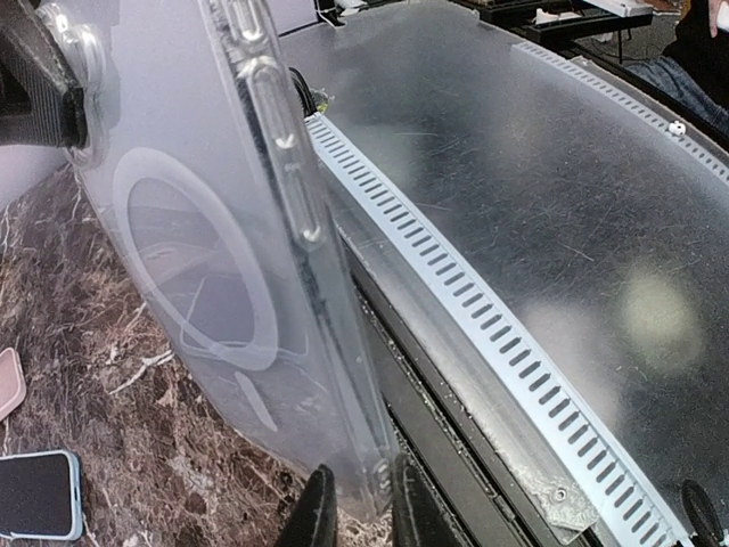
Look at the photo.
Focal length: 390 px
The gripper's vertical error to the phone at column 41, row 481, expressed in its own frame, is 16 cm down.
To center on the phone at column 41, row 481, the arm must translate left.
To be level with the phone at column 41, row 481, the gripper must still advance 7 cm.
